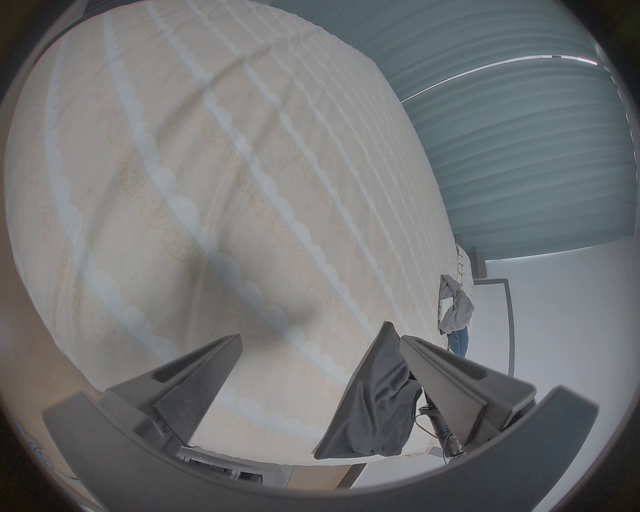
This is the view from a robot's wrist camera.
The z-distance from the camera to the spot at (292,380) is 6 inches.
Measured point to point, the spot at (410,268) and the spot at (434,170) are 52 inches apart.
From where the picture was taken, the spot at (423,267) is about 17 inches away.
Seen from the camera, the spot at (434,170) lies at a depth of 46 inches.
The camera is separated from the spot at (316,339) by 7 inches.
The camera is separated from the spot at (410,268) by 14 inches.
